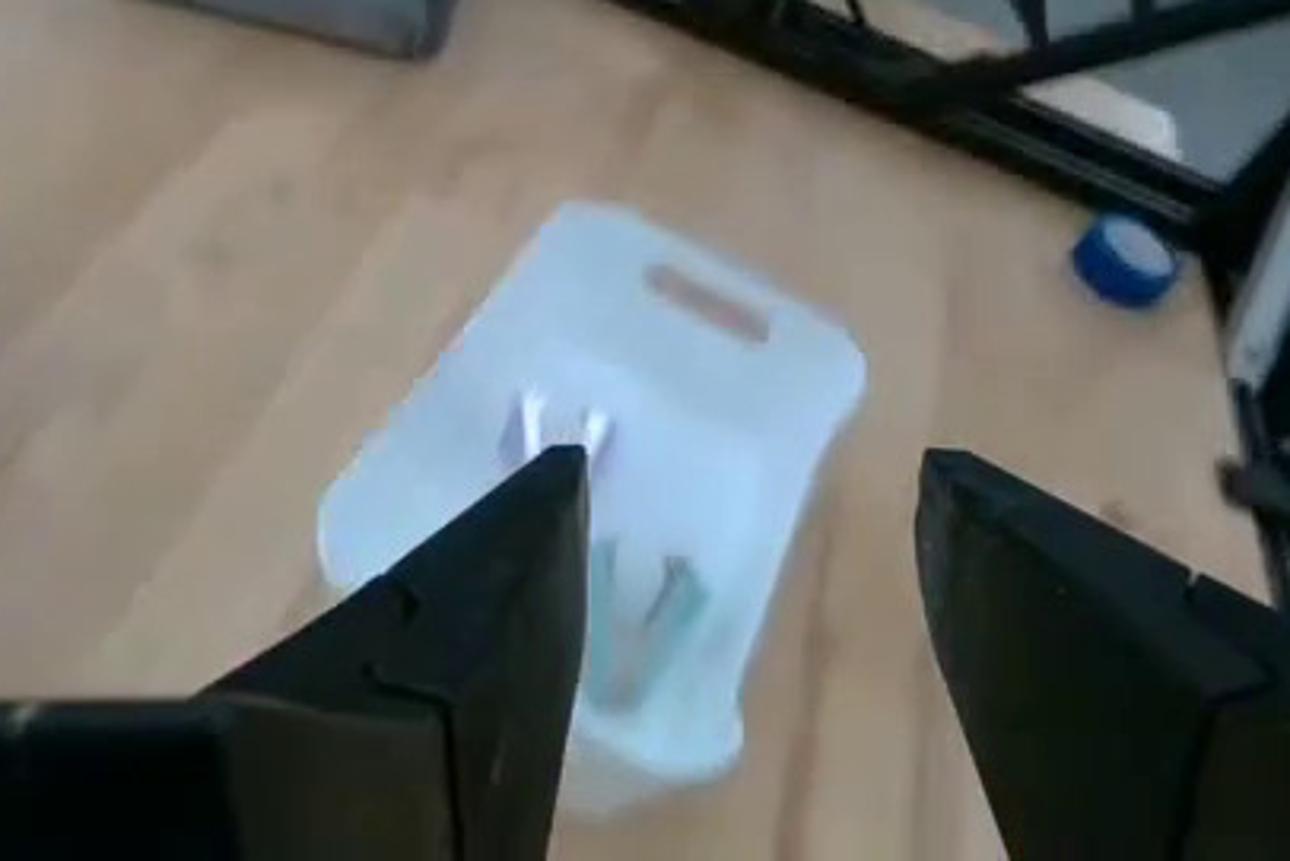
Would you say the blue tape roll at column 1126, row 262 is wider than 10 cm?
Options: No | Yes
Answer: No
